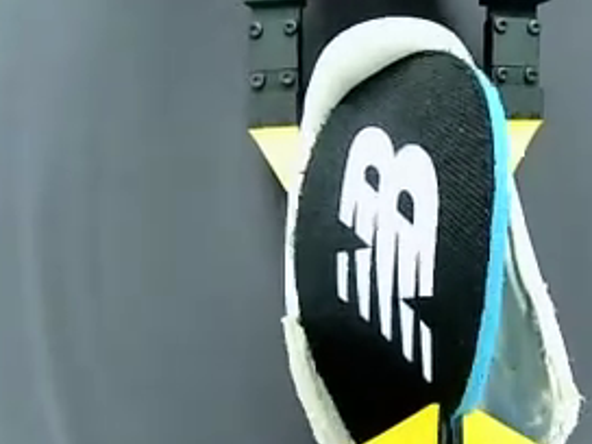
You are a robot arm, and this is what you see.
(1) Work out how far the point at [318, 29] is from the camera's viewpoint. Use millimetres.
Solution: About 239 millimetres
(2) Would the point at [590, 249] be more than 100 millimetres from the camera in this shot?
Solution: Yes
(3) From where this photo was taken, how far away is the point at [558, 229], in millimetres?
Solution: About 197 millimetres
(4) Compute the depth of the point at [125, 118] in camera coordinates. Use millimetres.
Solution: About 259 millimetres
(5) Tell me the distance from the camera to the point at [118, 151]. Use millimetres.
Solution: About 257 millimetres
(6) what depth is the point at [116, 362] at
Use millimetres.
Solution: About 241 millimetres
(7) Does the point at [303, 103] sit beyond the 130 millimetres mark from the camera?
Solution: Yes
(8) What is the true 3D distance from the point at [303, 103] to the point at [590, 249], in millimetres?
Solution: About 155 millimetres
